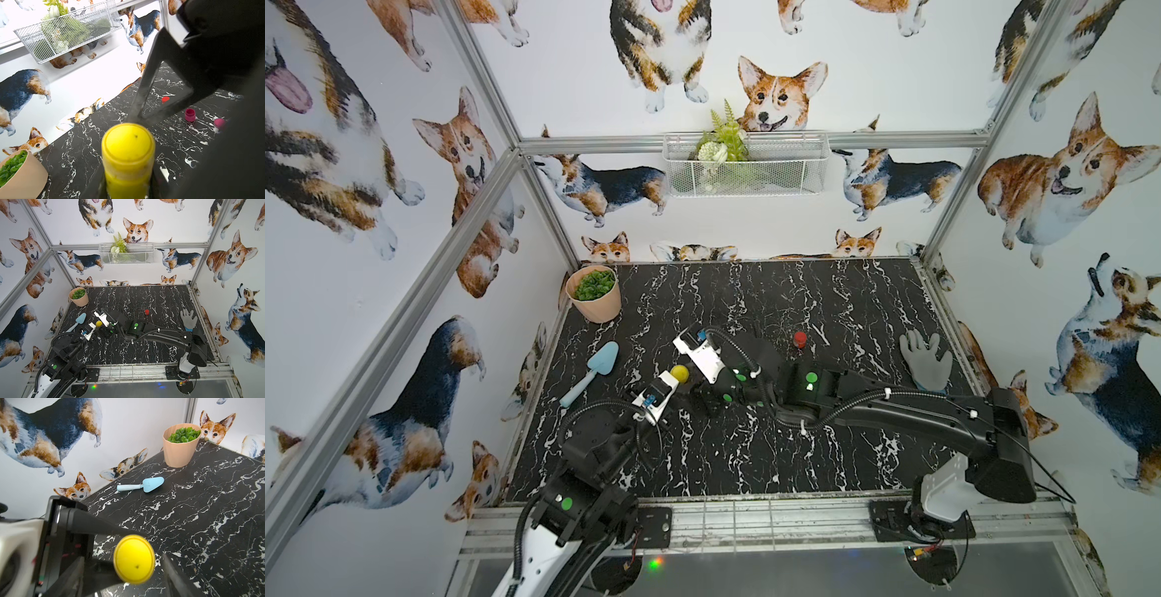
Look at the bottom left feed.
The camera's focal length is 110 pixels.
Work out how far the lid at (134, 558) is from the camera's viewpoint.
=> 86 millimeters
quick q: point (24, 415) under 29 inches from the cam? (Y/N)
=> Y
